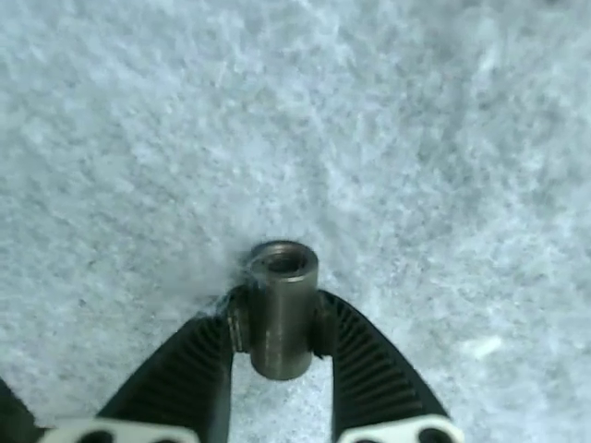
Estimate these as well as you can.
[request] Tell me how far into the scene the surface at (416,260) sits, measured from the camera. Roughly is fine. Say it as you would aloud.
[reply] Four inches
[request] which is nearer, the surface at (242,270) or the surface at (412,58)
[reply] The surface at (412,58)
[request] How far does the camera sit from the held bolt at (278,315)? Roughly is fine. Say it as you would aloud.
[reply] Four inches
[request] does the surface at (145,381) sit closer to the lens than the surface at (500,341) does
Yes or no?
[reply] Yes
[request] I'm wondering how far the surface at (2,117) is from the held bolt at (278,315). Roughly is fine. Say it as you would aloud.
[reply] Three inches
